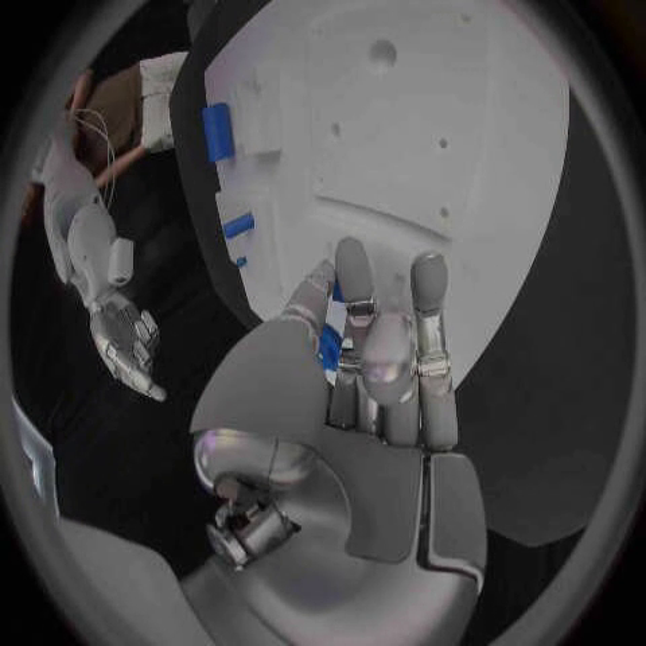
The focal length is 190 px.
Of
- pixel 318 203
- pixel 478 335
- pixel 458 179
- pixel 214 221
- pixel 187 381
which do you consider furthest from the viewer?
pixel 187 381

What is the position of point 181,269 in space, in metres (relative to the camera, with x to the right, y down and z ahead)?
(-1.005, -0.289, 1.006)

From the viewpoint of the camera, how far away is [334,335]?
0.672 ft

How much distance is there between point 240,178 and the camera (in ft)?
0.642

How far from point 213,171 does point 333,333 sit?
0.300 m

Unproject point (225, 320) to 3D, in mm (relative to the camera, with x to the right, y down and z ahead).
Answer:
(-590, -4, 973)

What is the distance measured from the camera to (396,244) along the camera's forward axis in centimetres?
11.2

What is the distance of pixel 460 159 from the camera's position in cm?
6.2

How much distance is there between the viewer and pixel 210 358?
0.803 m

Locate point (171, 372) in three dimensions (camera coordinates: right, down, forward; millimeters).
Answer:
(-807, 211, 734)

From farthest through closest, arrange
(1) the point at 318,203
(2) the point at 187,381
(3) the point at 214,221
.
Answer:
(2) the point at 187,381
(3) the point at 214,221
(1) the point at 318,203

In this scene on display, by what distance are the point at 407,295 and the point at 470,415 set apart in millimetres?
124

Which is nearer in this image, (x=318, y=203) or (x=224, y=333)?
(x=318, y=203)

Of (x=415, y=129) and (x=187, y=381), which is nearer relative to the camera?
(x=415, y=129)

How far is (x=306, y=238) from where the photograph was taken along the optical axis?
17.1 centimetres

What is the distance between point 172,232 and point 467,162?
1331 mm

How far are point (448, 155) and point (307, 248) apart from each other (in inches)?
5.28

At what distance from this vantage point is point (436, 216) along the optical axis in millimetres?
85

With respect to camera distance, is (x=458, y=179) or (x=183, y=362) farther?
(x=183, y=362)

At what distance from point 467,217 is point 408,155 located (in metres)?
0.044

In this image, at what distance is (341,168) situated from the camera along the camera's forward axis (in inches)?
4.28

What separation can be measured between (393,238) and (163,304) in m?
1.477

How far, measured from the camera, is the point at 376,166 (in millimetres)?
94
